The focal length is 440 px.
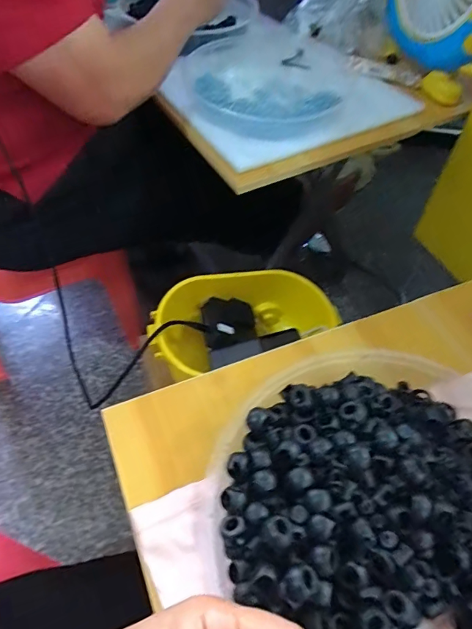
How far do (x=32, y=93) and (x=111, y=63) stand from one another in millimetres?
99

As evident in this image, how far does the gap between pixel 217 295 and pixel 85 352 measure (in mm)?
472

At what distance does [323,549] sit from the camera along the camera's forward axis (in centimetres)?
25.0

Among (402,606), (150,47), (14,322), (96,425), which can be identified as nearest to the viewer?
(402,606)

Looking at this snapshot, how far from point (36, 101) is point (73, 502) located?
25.56 inches

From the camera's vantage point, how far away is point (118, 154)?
60.1 cm

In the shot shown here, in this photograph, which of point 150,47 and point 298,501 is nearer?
point 298,501

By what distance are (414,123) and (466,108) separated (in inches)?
4.17

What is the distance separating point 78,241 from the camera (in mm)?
660

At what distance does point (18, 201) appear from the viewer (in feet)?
1.885

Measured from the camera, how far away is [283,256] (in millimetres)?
956

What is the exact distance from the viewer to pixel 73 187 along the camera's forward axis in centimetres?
60.2

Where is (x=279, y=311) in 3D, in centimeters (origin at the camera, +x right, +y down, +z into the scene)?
(6.7, -0.4, 67.8)

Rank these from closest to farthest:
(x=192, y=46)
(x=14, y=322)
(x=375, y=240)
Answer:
(x=192, y=46) < (x=14, y=322) < (x=375, y=240)

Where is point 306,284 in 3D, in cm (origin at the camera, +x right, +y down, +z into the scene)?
(10.5, -4.4, 65.2)

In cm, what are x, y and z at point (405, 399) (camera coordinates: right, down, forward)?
(12.7, 6.3, 32.7)

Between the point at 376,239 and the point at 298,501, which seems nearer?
the point at 298,501

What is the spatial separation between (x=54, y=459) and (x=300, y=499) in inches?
27.50

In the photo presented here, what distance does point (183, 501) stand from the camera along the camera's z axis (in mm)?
292

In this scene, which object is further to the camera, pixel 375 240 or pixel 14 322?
pixel 375 240

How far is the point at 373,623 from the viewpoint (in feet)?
0.772

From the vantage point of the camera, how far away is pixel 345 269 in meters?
1.193

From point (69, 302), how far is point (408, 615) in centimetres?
96.4
